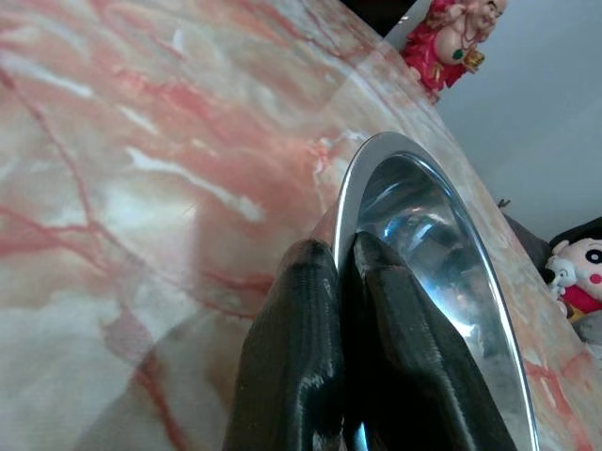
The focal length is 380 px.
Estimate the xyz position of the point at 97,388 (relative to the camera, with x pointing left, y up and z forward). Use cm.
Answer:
(6.0, -4.6, 10.9)

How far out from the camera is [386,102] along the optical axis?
520 mm

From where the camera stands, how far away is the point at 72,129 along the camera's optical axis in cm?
16.0

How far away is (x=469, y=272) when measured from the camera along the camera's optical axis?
0.205m

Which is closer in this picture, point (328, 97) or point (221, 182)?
point (221, 182)

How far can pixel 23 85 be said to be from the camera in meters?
0.156

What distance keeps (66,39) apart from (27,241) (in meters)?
0.122

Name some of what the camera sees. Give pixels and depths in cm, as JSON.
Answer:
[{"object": "bowl", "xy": [423, 244], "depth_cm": 19.9}]

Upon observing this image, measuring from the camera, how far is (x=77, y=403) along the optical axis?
0.104 m

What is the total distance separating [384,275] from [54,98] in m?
0.166

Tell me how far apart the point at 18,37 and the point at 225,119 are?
4.14 inches

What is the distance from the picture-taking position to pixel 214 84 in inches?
9.96

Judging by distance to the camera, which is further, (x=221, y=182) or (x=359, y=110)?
(x=359, y=110)

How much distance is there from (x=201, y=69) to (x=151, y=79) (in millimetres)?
50

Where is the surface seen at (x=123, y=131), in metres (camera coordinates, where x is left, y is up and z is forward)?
(0.085, 0.046, 0.177)

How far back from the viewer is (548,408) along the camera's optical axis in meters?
0.301

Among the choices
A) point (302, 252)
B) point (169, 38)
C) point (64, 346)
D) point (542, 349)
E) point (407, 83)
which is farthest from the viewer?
point (407, 83)

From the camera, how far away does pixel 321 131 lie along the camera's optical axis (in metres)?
0.319
